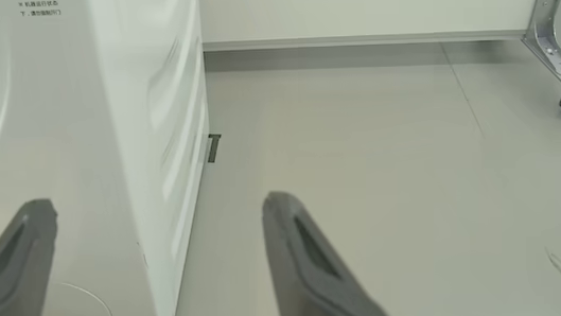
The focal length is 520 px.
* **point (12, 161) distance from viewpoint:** 15.8 in.
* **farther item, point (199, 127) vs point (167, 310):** Point (199, 127).
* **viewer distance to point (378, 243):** 29.3 in.
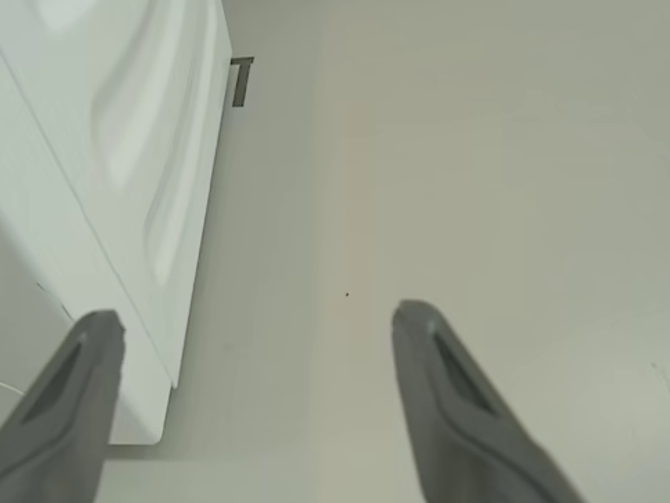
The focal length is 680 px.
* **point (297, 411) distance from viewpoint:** 17.8 in.
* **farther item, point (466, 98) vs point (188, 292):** Point (466, 98).
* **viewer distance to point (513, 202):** 21.8 in.
